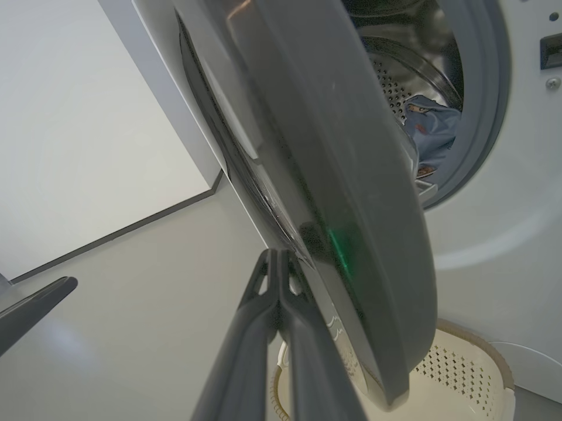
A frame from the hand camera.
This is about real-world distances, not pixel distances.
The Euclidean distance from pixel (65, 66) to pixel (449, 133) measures 150.0 centimeters.
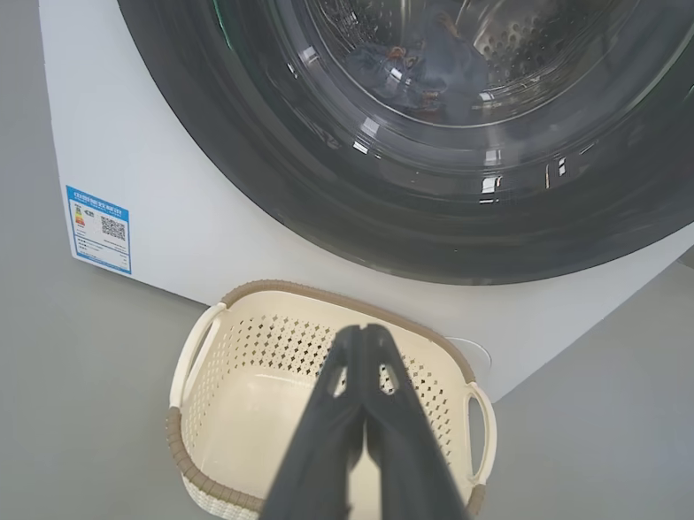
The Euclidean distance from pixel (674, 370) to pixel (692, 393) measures 5.2 centimeters.
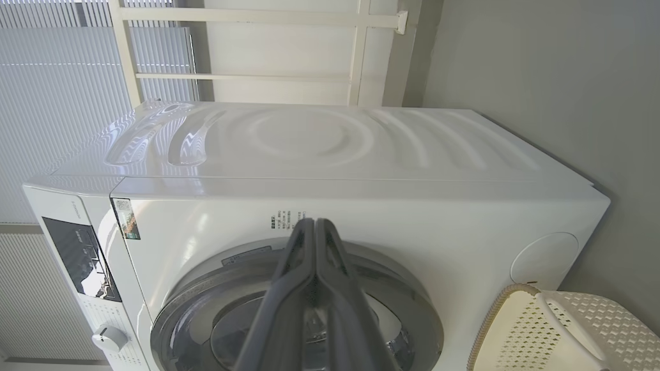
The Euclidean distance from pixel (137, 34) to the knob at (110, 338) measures 80.3 centimeters.
